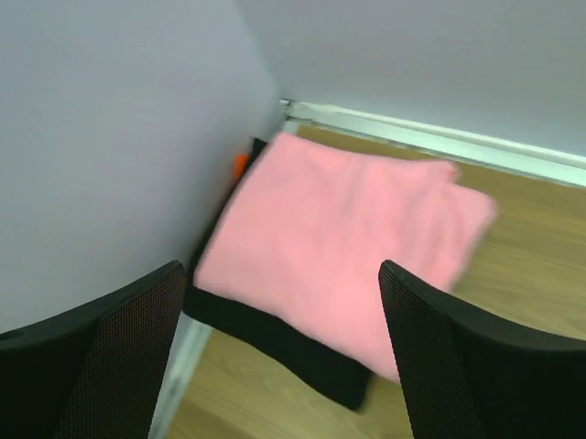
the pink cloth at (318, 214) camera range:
0.363m.
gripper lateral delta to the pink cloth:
Right by 0.029m.
